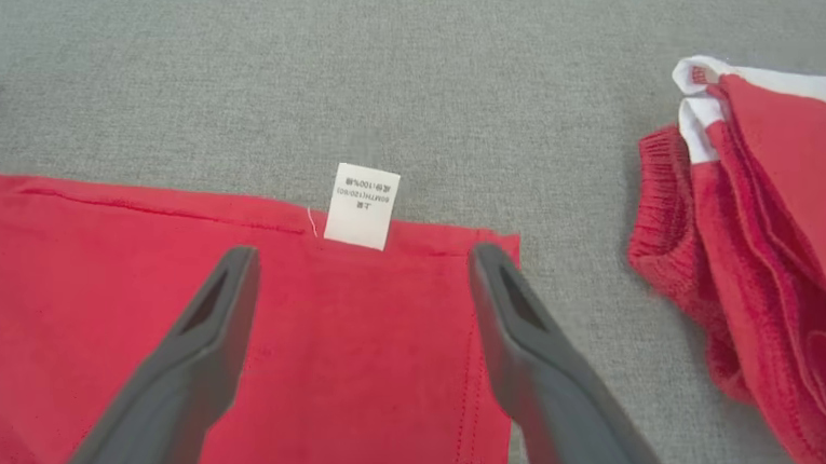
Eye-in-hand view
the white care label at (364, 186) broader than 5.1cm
nope
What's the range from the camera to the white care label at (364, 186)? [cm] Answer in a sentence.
The picture puts the white care label at (364, 186) at a depth of 21.5cm.
